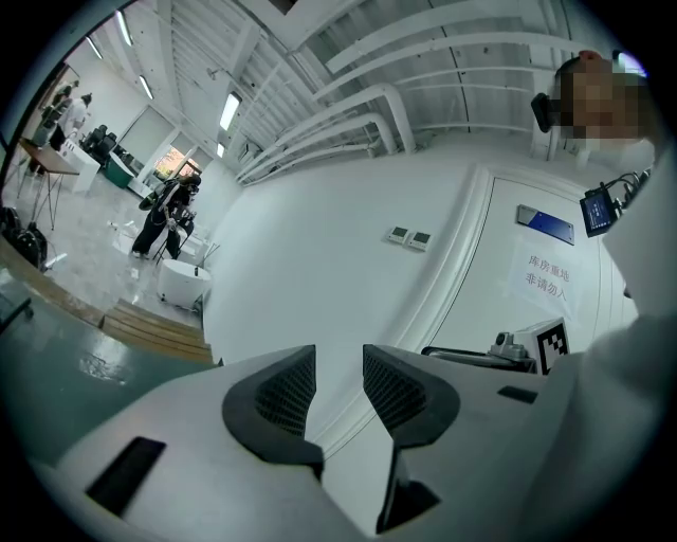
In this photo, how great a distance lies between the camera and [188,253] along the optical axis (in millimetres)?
2095

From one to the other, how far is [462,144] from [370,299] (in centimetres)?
121.0

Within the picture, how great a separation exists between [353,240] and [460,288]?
1.849ft

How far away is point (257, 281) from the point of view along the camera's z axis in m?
1.242

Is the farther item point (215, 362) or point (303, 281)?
point (215, 362)

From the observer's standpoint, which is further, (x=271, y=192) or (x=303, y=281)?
(x=271, y=192)

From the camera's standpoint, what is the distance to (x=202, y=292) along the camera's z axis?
1799 millimetres

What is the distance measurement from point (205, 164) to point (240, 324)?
194.99 inches

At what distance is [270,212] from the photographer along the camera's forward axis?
72.76 inches

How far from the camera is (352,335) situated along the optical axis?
63.0 centimetres

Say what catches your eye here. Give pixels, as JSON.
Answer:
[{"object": "paper notice", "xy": [546, 284]}]

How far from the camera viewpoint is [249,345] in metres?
0.946

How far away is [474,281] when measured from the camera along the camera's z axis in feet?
1.556

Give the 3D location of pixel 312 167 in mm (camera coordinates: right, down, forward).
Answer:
(-326, -1309, 1831)

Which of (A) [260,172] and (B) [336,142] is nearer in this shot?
(B) [336,142]

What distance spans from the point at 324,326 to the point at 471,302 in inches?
23.89

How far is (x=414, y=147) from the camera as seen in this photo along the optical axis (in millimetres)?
937

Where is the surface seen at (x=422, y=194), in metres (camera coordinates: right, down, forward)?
(0.453, -0.408, 0.756)
